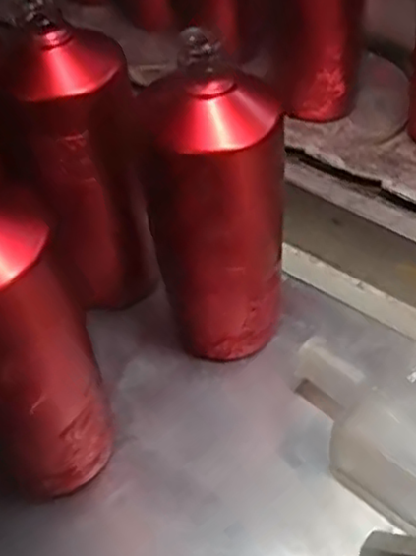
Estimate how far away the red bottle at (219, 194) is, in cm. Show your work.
Edges: (209, 33), (209, 360)
True size ≈ 20.5 cm
Size in the image = 360 − 33 = 327 px
Focal length ≈ 690 px
Distance from the camera = focal length × true size / size in the image = 690 × 20.5 / 327 = 43.3 cm
